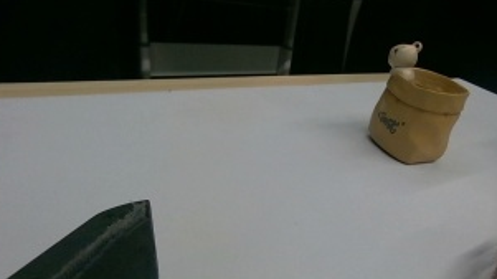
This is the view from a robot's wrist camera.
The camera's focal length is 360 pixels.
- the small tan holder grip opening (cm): 7.4
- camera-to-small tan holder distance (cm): 33.2
